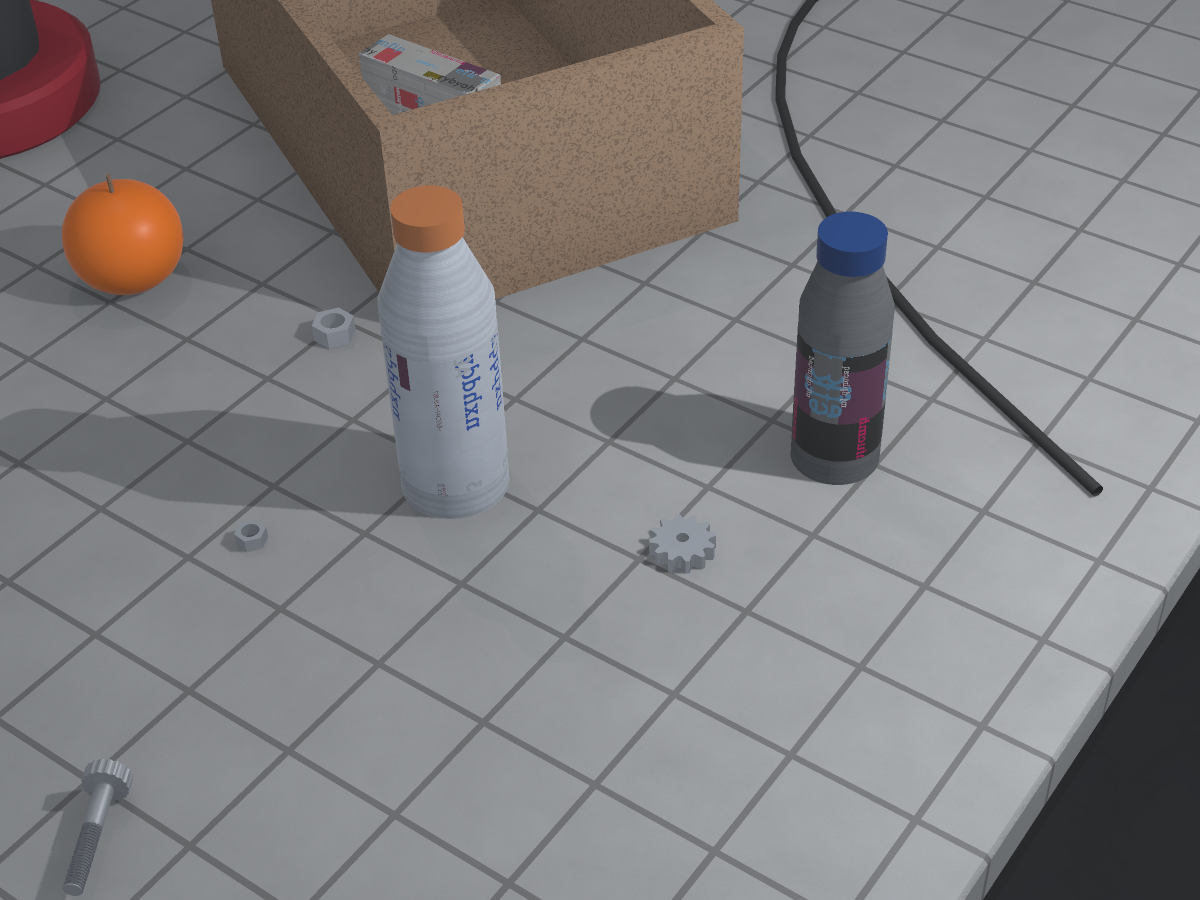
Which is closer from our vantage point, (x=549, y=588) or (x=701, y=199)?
(x=549, y=588)

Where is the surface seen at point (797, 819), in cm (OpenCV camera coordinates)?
(7.8, 14.5, 73.4)

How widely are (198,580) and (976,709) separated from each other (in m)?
0.35

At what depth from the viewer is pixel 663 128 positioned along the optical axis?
0.97 meters

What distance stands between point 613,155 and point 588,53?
181 mm

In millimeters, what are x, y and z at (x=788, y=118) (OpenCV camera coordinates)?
(111, -195, 1099)

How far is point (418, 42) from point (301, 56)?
21.1 cm

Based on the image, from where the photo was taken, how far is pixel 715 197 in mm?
1016

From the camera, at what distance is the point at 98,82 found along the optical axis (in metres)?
1.15

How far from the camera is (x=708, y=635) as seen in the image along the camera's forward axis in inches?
31.78

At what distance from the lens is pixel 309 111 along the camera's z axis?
100.4 centimetres

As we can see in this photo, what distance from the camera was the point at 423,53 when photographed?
1.04 m

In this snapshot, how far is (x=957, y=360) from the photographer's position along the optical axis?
3.056 feet

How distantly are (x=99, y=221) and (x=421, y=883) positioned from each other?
41.8 cm

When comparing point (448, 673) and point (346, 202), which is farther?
point (346, 202)

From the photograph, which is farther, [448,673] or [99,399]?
[99,399]

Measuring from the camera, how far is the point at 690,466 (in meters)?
0.89
